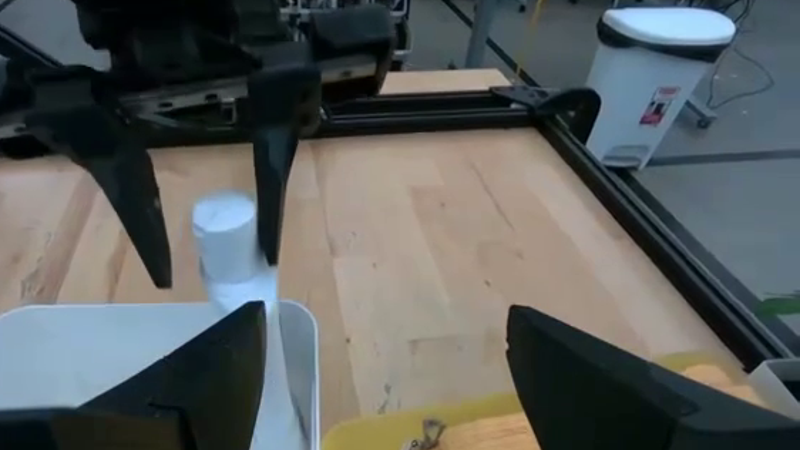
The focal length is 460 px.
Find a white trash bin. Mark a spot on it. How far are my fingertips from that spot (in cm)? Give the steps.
Where the fingertips would meet: at (392, 324), depth ≈ 10.9 cm
White trash bin: at (662, 46), depth ≈ 164.1 cm
Ahead = object depth - fingertip depth = 164.1 - 10.9 = 153.2 cm
Right of the fingertips ≈ 112.3 cm
Down from the fingertips ≈ -73.5 cm
Straight-line distance = sqrt(ahead^2 + right^2 + down^2) = sqrt(153.2^2 + 112.3^2 + (-73.5)^2) = 203.7 cm
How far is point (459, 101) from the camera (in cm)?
63.2
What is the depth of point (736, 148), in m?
2.24
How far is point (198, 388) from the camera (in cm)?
6.5
